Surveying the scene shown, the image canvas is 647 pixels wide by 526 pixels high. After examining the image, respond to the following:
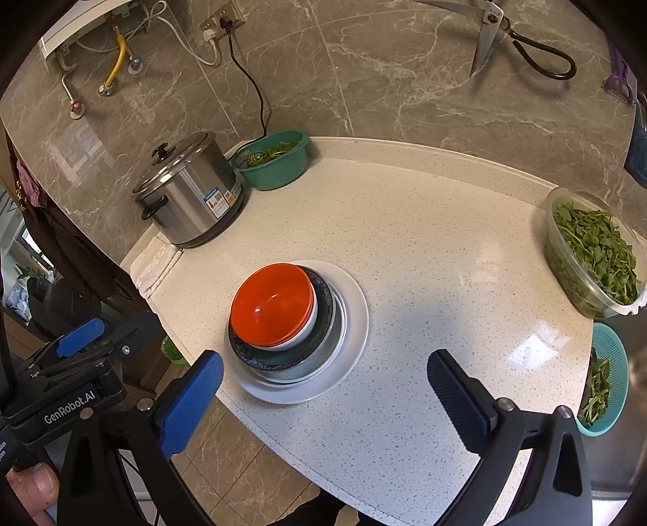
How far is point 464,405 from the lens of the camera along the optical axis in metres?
0.072

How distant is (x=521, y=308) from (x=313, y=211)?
42.8cm

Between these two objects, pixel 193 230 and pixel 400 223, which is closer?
pixel 400 223

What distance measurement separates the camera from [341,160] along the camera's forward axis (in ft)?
1.952

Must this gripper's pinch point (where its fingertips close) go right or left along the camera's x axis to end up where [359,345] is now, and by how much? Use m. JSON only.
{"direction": "right", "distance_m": 0.047}

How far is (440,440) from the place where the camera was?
0.219m

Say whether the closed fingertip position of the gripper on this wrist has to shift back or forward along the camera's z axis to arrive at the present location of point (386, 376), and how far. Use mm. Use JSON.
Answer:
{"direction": "forward", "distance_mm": 159}

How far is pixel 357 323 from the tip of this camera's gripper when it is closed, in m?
0.210

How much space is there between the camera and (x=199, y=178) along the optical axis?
45.3 cm

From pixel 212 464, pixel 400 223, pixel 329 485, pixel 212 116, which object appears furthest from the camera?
pixel 212 464

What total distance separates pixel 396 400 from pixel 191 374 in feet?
0.839

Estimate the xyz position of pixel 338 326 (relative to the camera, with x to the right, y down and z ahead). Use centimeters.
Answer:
(2.0, 5.9, 29.7)

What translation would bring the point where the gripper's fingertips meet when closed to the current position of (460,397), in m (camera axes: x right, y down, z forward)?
(0.052, 0.009, -0.054)

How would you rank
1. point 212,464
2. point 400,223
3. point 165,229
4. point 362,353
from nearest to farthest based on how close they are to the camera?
point 362,353, point 400,223, point 165,229, point 212,464

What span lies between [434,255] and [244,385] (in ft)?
1.128

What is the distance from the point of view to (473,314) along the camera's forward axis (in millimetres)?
293

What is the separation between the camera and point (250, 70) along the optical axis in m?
0.470

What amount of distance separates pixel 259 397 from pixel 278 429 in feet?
0.166

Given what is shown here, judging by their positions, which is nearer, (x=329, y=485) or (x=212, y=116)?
(x=329, y=485)

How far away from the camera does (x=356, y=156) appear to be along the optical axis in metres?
0.562

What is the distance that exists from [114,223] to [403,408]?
833 millimetres

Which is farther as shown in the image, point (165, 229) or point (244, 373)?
point (165, 229)

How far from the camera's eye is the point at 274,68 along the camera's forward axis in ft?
1.437

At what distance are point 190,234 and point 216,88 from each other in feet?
1.733

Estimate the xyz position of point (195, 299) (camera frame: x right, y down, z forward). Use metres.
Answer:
(-0.264, 0.045, 0.468)

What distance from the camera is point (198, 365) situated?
0.089m

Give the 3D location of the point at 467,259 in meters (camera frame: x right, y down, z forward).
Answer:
(0.229, -0.029, 0.341)
